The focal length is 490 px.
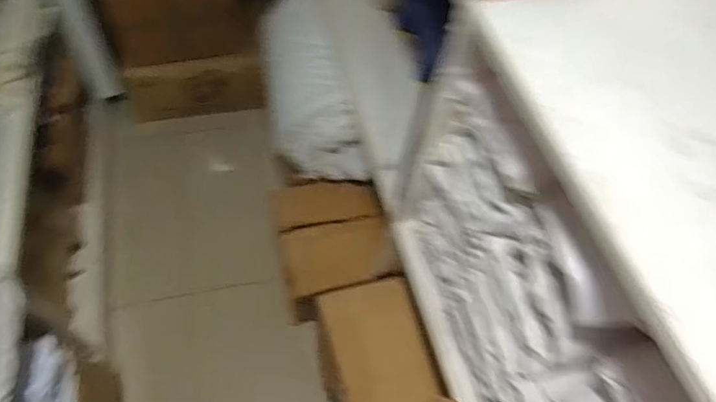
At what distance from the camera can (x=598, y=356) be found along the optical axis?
0.534m

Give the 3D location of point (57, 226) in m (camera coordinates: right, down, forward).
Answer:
(-0.795, 0.068, 1.243)

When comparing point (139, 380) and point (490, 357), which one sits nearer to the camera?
point (490, 357)

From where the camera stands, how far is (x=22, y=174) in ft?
2.898

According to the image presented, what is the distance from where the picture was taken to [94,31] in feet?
4.598

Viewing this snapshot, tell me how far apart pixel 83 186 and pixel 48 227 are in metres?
0.257

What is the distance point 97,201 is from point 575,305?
134.2cm

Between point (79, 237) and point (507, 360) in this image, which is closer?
point (507, 360)

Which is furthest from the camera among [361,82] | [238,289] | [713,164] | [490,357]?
[238,289]

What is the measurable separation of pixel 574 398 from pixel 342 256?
78.4 centimetres

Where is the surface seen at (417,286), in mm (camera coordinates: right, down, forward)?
(106, 155, 916)

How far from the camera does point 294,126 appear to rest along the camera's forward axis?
1.187m

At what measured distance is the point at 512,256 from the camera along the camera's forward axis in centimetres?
63.2

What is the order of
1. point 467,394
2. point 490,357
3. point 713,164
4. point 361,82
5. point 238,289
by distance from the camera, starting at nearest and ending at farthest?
point 713,164
point 490,357
point 467,394
point 361,82
point 238,289

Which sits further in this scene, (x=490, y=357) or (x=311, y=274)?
(x=311, y=274)

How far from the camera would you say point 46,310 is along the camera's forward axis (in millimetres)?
1139

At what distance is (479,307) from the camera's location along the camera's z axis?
0.727 m

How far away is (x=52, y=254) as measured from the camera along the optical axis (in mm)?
1210

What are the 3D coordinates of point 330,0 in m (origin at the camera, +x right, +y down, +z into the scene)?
(-0.079, -0.557, 1.348)

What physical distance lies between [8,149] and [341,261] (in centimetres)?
80.5

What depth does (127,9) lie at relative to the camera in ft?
4.585

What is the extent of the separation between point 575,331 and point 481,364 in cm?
22.2

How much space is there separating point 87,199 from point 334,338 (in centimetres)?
87.8
